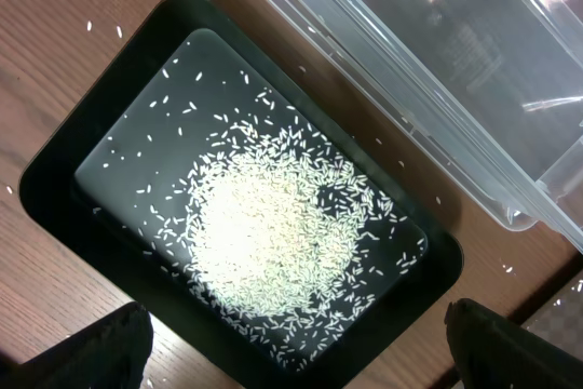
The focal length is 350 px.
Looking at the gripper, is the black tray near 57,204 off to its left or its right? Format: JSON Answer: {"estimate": "left"}
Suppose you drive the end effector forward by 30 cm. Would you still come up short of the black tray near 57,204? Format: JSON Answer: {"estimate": false}
